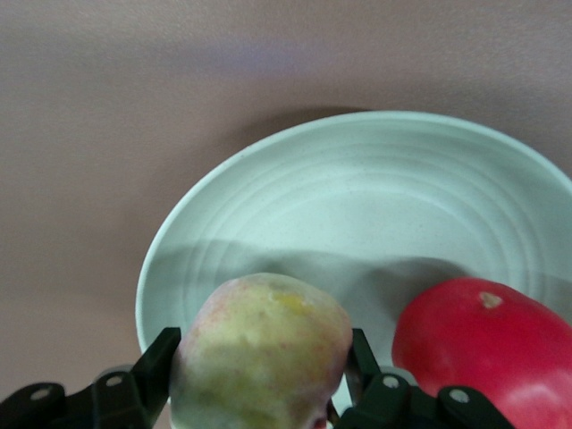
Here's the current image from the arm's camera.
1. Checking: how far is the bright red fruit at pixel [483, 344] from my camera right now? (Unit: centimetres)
It's about 13.3 centimetres away.
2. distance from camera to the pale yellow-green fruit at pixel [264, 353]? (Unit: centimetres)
Close to 10.9 centimetres.
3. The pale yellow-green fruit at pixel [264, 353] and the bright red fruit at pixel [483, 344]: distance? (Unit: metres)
I'd say 0.087 metres.
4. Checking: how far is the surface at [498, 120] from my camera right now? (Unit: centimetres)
15.2 centimetres, roughly.
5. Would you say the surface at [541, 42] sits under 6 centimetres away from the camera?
no
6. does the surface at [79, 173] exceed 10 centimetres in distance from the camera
yes
